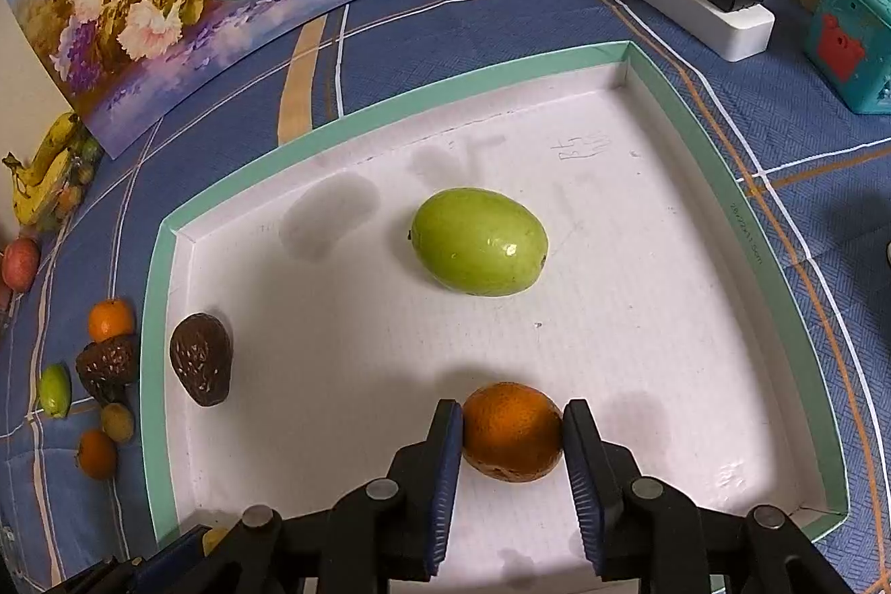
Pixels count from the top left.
the small green fruit at pixel column 481, row 242, width
48 millimeters
From the tray at pixel column 661, row 312, how far is the orange at pixel column 510, row 425?
76 millimeters
Need depth of the orange at pixel column 510, row 425 from the camera.
111 millimeters
hey which is further back, the blue cloth or the small green fruit at pixel column 481, row 242
the blue cloth
